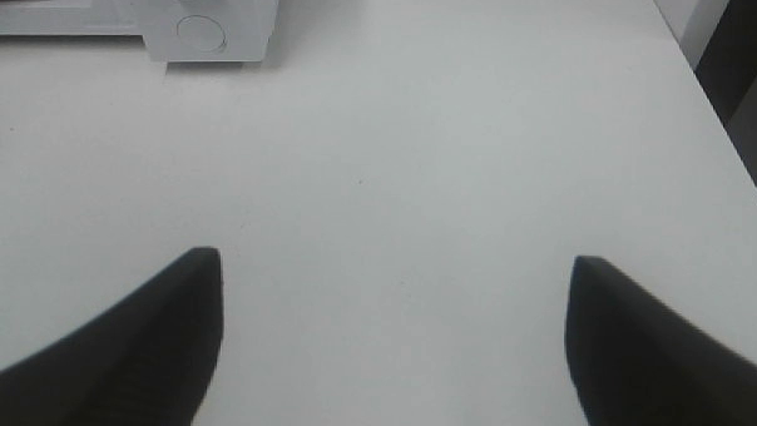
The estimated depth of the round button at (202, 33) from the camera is 48.6 centimeters.
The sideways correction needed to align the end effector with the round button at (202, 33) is 14.6 centimeters left.
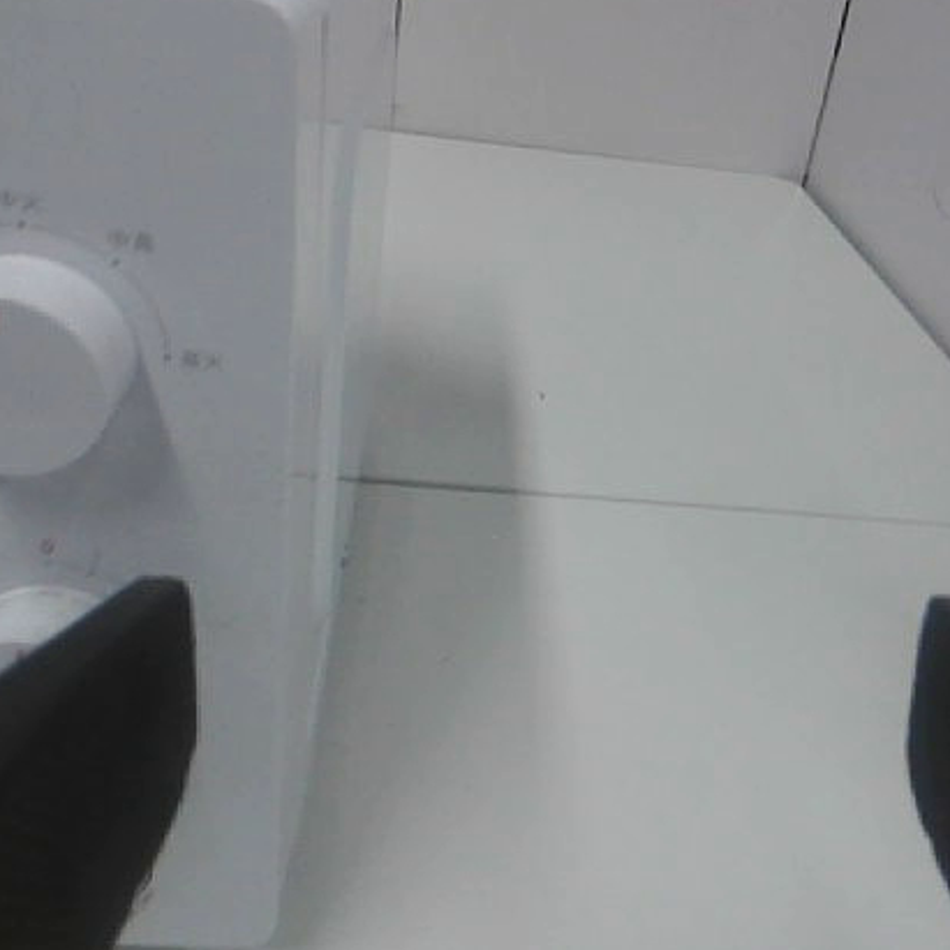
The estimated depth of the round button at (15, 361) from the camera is 19.5 centimeters.
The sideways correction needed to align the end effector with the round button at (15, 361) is 9.1 centimeters left.
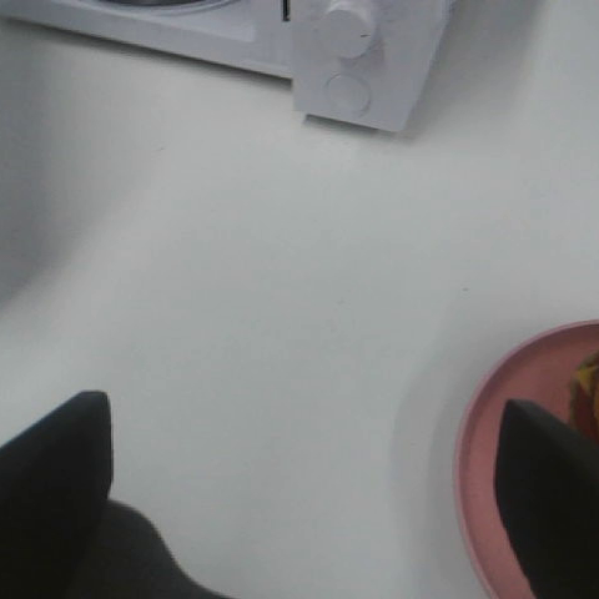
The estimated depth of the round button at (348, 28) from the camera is 41.3 centimeters.
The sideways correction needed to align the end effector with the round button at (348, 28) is 3.2 centimeters right.
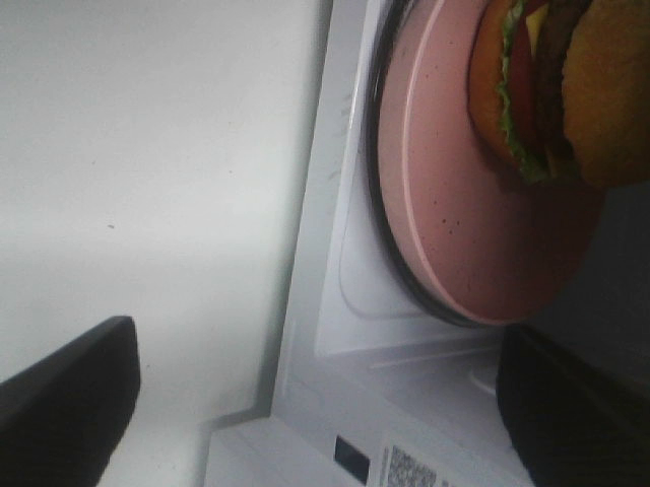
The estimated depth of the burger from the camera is 25.1 centimeters.
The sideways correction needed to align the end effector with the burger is 11.8 centimeters right.
